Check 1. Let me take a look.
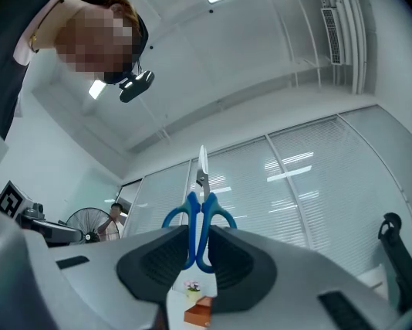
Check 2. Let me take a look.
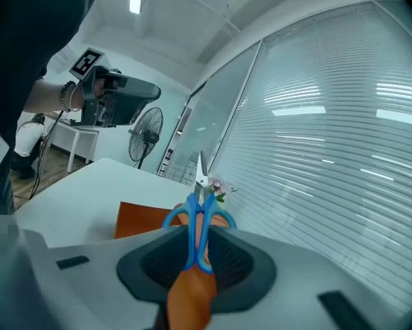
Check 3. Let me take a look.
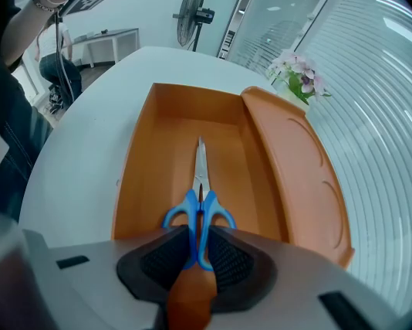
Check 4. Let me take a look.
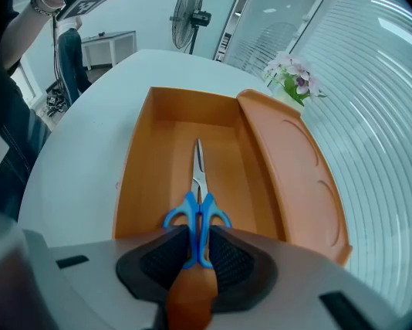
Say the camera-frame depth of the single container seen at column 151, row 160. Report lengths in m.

0.14 metres.

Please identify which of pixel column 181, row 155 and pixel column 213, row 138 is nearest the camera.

Pixel column 181, row 155.

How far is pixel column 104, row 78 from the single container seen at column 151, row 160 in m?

0.32 metres.

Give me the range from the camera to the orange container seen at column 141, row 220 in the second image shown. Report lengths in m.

0.23 metres.

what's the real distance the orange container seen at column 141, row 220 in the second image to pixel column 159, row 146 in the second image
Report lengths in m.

2.33 metres.

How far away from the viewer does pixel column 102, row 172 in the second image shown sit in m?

0.41 metres.

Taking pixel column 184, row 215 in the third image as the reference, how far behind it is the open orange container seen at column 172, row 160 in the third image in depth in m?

0.03 metres.

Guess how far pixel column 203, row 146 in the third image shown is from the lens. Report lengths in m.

0.16 metres.

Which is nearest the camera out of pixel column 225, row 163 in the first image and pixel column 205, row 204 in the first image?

Pixel column 205, row 204 in the first image.

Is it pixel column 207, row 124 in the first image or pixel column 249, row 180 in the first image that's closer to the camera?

Pixel column 249, row 180 in the first image.

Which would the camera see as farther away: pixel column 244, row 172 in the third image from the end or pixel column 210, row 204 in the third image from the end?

Pixel column 244, row 172 in the third image from the end.

